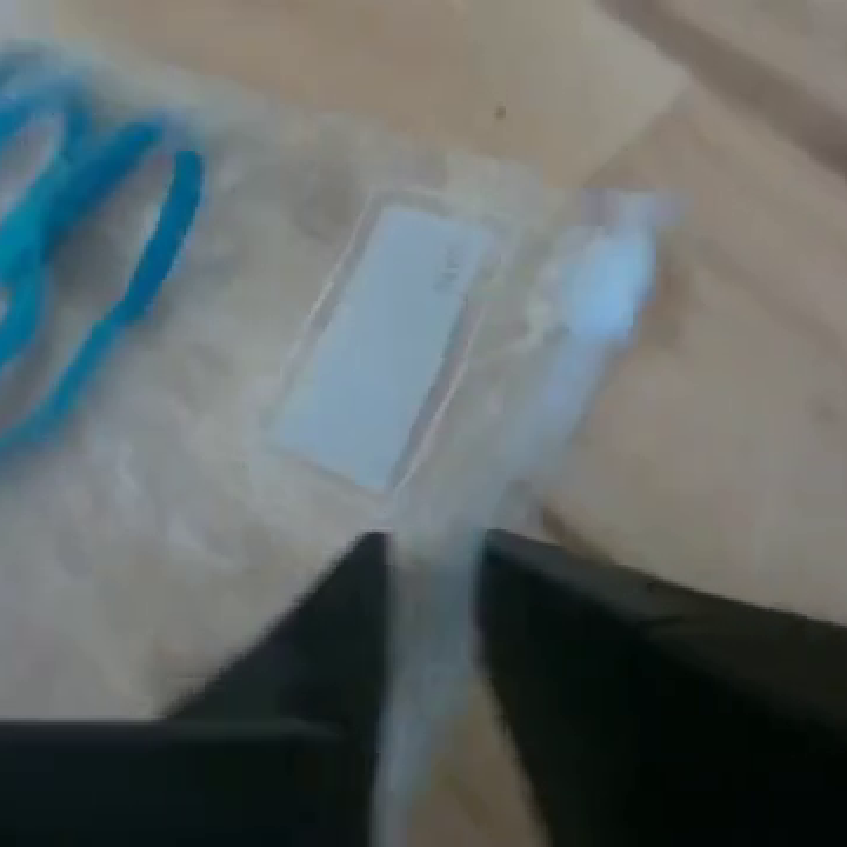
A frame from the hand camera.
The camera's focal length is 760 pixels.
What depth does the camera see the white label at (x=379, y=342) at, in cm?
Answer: 12.6cm
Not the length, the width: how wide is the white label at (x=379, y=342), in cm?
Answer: 2.0cm
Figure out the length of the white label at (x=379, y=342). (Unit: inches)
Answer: 1.8in
